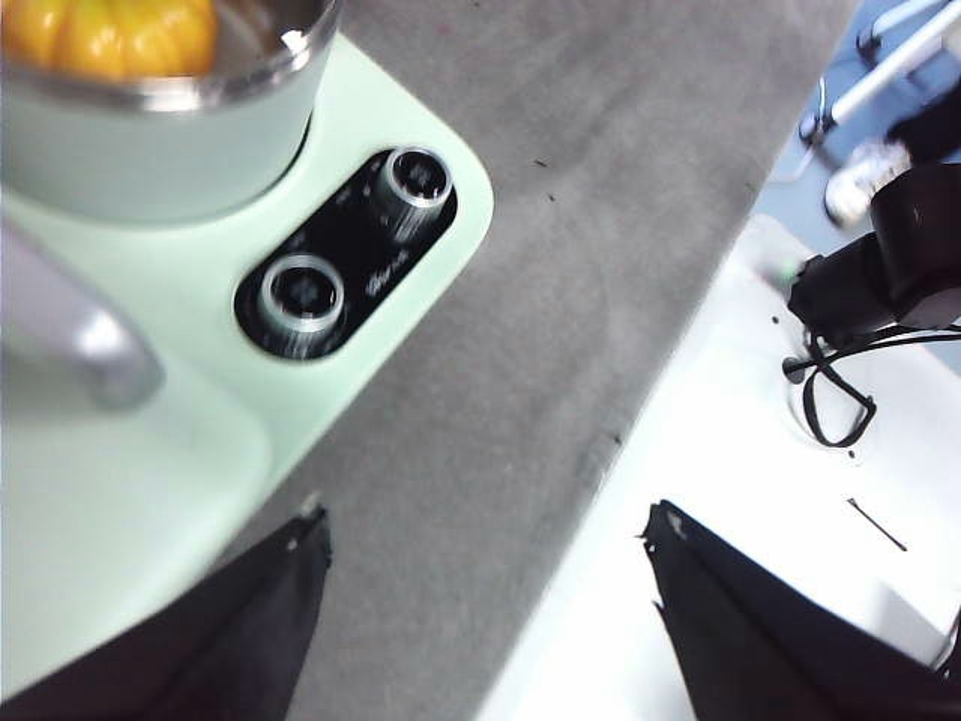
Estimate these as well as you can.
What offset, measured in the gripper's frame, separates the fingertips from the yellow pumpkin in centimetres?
13.5 centimeters left, 9.3 centimeters up and 16.5 centimeters forward in the hand's frame.
